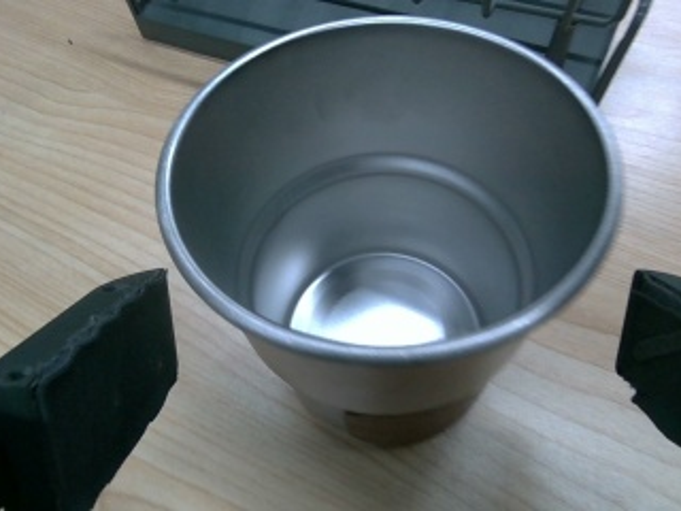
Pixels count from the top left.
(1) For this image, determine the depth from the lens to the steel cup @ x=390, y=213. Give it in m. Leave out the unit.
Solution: 0.142
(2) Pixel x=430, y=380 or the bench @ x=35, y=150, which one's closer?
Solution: pixel x=430, y=380
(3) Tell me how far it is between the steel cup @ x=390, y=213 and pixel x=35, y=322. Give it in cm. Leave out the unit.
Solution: 12.9
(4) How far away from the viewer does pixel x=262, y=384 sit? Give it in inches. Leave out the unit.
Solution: 5.7
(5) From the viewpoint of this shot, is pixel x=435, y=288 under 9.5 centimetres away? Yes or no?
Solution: no
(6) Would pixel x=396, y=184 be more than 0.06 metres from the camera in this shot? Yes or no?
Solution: yes
